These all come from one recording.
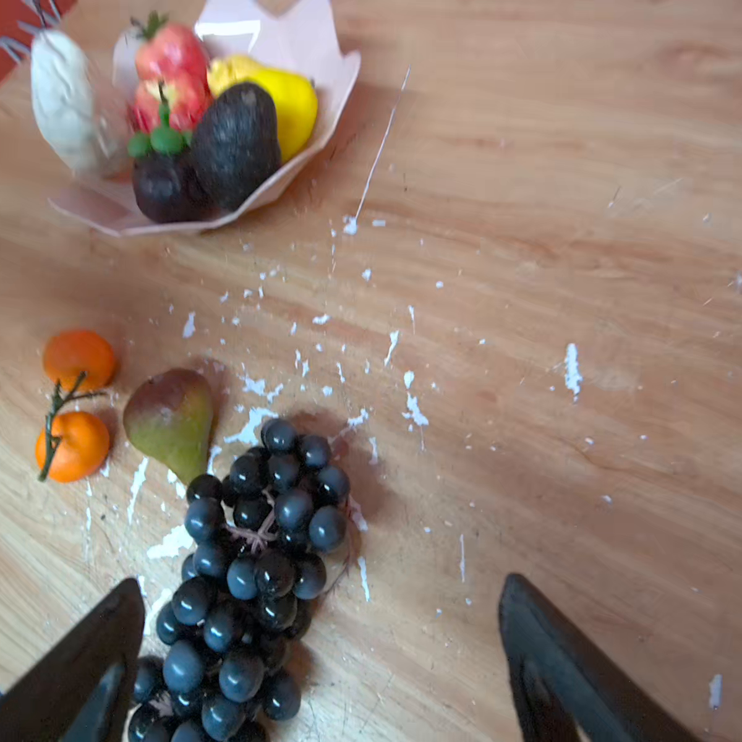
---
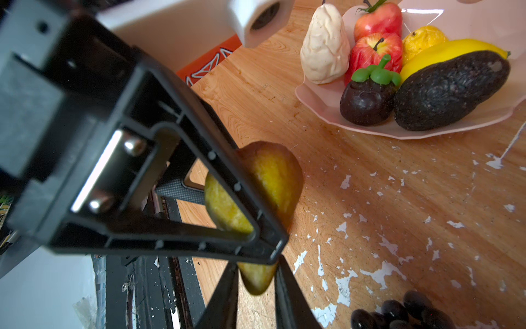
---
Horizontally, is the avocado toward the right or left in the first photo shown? left
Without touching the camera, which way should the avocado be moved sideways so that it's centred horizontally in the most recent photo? left
